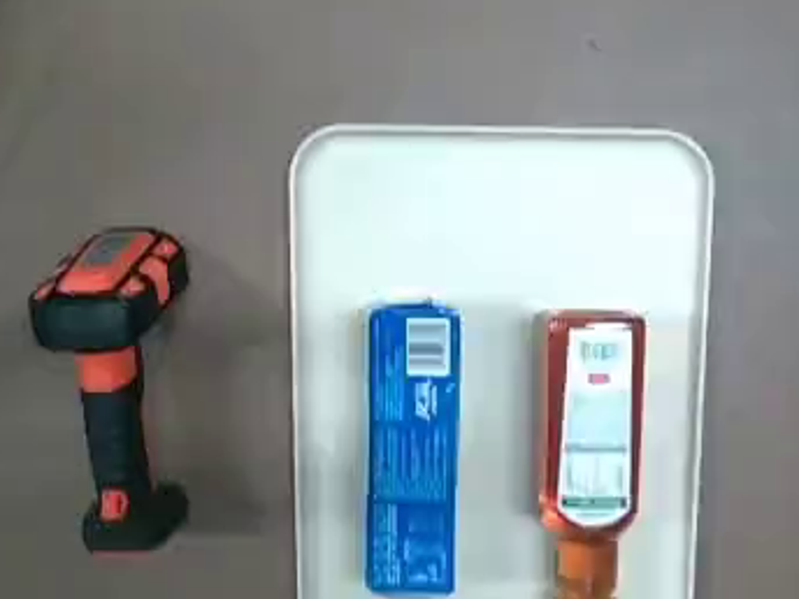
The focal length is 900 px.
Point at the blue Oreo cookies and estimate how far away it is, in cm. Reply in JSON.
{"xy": [412, 446], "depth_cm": 53.2}
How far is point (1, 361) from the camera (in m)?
0.582
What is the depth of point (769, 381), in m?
0.585
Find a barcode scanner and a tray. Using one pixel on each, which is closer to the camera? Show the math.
Barcode scanner: at (110, 391), depth ≈ 49.7 cm
Tray: at (502, 172), depth ≈ 56.3 cm
Comparison: 49.7 < 56.3
Answer: barcode scanner
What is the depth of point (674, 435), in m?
0.589
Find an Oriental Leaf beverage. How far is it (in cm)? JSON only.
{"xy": [591, 451], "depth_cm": 52.7}
